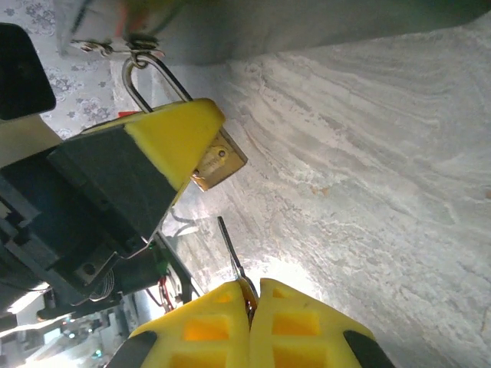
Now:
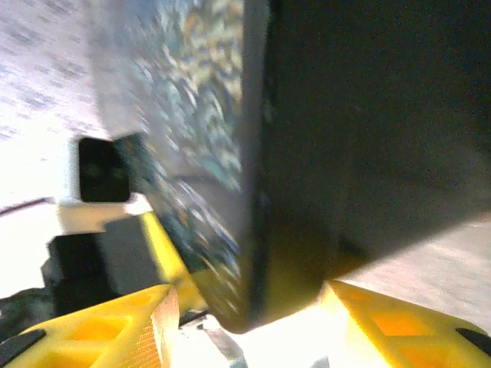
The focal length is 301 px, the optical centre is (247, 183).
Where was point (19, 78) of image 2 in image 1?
out of view
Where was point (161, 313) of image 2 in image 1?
moved
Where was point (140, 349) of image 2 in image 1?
moved
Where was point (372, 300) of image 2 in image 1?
on the gripper
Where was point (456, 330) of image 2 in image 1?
on the gripper
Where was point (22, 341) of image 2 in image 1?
on the gripper
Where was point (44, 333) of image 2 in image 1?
on the gripper
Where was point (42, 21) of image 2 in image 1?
out of view
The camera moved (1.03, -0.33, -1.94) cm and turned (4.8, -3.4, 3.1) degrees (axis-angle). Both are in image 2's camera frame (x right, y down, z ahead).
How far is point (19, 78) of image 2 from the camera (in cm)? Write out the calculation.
Match in image 1: out of view, so can't triangulate
Estimated depth ≈ 54.6 cm
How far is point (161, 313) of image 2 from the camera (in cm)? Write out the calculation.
Match in image 1: it moved, so can't triangulate
Estimated depth ≈ 7.8 cm
